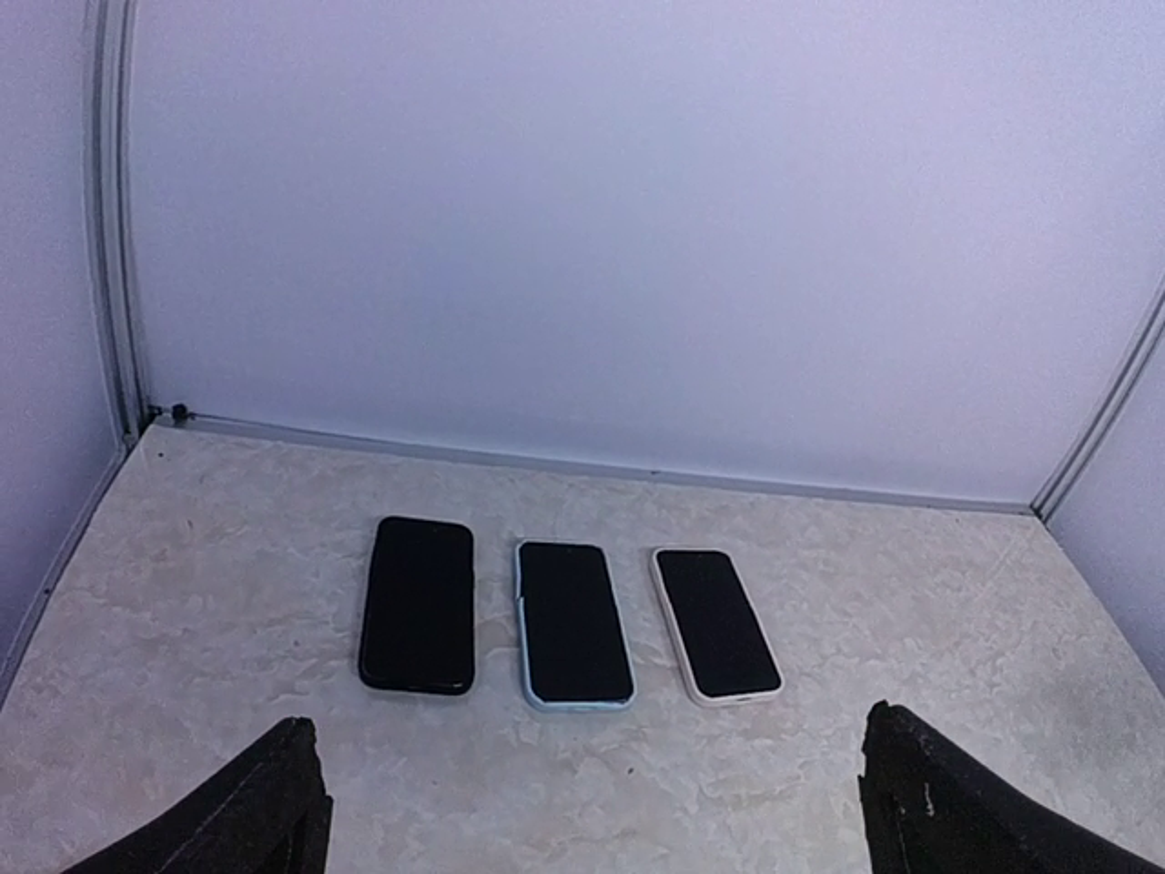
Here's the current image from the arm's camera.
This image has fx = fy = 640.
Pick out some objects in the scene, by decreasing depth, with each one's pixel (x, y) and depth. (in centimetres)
1. black smartphone: [721, 643]; 46.1 cm
2. black smartphone: [576, 656]; 42.5 cm
3. black smartphone: [419, 614]; 42.1 cm

